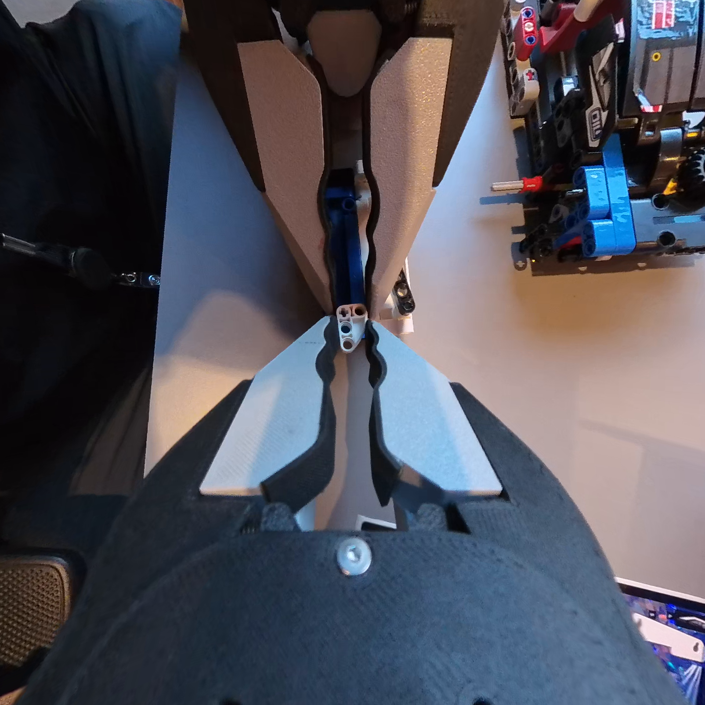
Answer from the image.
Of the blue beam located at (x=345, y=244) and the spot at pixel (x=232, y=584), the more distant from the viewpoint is the blue beam located at (x=345, y=244).
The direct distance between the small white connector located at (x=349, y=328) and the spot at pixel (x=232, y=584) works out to 11.3 cm.
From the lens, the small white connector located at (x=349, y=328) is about 14.7 cm away.
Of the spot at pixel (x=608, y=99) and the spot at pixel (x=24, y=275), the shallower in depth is the spot at pixel (x=608, y=99).
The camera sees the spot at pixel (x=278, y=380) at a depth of 9.5 cm.
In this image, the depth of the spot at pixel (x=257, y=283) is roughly 17.4 cm.
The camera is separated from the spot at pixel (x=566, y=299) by 16.7 cm.
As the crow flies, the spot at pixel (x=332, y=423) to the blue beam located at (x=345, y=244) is 10.9 cm.
